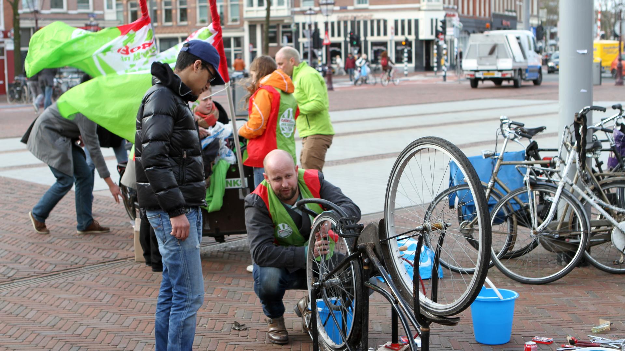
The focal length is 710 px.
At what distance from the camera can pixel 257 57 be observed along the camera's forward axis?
614 cm

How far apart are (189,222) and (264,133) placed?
8.28ft

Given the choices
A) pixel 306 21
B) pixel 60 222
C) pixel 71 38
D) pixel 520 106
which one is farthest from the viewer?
pixel 306 21

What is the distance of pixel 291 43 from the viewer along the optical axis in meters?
63.6

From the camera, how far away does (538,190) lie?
17.0 ft

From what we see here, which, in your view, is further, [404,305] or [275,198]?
[275,198]

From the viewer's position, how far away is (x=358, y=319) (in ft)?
11.2

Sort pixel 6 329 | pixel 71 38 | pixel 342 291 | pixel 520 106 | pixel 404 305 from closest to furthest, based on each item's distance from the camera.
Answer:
pixel 404 305
pixel 342 291
pixel 6 329
pixel 71 38
pixel 520 106

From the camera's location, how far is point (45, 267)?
591cm

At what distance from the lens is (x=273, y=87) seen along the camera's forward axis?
228 inches

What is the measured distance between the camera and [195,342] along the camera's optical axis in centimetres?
412

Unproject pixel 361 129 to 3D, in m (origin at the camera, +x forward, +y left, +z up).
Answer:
(15.40, -1.07, 1.00)

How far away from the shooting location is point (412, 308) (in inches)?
118

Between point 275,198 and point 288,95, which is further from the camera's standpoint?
point 288,95

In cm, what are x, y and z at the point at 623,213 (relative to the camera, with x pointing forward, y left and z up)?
(515, -227, -28)

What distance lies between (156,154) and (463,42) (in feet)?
220

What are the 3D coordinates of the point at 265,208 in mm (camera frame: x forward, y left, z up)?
(4004, 268, -189)

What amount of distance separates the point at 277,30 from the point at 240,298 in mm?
59275

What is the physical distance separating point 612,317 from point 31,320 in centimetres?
368

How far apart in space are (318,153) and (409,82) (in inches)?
1361

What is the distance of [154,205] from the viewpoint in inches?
131

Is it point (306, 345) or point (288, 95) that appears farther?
point (288, 95)

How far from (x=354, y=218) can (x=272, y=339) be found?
3.60 ft
